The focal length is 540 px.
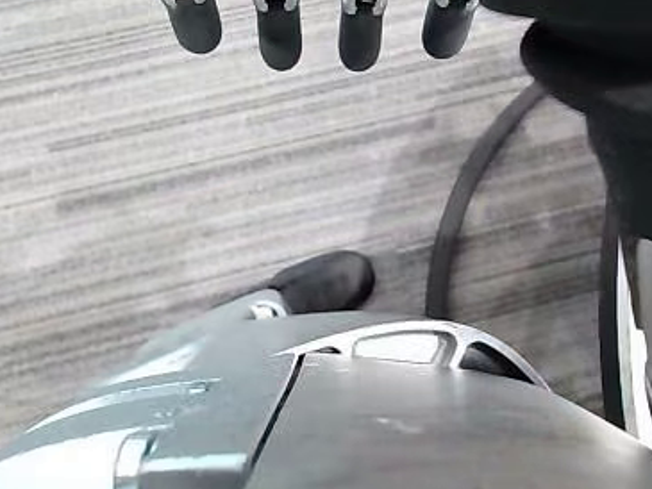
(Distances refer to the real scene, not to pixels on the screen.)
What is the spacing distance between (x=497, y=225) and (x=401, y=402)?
49.4cm

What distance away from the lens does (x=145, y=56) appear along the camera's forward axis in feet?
1.843

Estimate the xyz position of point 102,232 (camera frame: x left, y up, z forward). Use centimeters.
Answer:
(22.1, 1.3, 54.3)

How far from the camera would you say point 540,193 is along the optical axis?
1.783 feet

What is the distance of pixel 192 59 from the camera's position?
1.840 feet

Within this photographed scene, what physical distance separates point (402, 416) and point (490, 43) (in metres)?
0.572

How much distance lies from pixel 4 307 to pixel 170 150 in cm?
21.6

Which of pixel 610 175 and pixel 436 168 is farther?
pixel 436 168

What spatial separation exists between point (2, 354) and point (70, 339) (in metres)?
0.063

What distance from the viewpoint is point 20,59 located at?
0.562 m

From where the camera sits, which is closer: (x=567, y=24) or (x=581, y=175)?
(x=567, y=24)

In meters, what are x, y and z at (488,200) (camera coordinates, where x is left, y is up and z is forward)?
(-0.166, 0.045, 0.544)

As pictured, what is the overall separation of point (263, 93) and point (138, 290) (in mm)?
235

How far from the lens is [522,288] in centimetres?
53.1

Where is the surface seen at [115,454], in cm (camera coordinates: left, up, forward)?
(4.2, -4.2, 11.5)

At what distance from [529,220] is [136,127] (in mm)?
413

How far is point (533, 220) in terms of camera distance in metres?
0.539

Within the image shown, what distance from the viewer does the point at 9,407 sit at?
52.3 centimetres

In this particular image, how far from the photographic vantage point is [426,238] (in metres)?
0.540

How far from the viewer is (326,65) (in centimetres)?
56.2

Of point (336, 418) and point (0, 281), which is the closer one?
point (336, 418)
